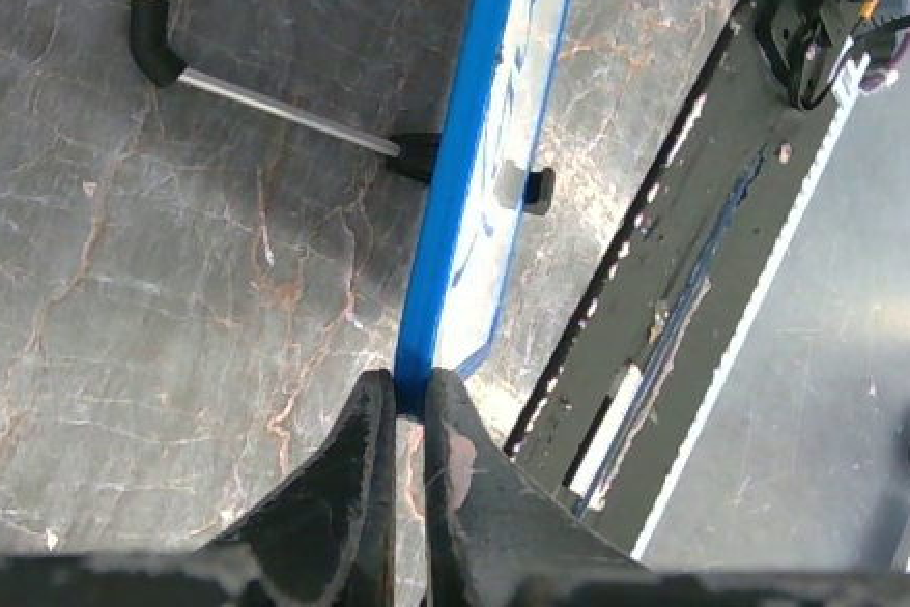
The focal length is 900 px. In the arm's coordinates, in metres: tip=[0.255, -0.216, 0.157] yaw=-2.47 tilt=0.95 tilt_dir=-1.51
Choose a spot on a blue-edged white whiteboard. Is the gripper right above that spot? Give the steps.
Blue-edged white whiteboard: at (461, 222)
Spot straight below the gripper: (100, 283)
Error right in the image: about -0.001 m
Error up in the image: about 0.029 m
Image right, in the arm's axes = (cos(yaw), sin(yaw)) = (cos(-2.47), sin(-2.47)) = (-0.783, -0.622)
Image up, in the arm's axes = (-sin(yaw), cos(yaw)) = (0.622, -0.783)
Move = error right * image right + error up * image up = -0.001 * (-0.783, -0.622) + 0.029 * (0.622, -0.783) = (0.019, -0.022) m
New position = tip + move = (0.255, -0.216) + (0.019, -0.022) = (0.274, -0.238) m
Length of the move = sqrt(0.019^2 + (-0.022)^2) = 0.029 m
Lined up (within 0.02 m)? 0.029 >= 0.02, so no
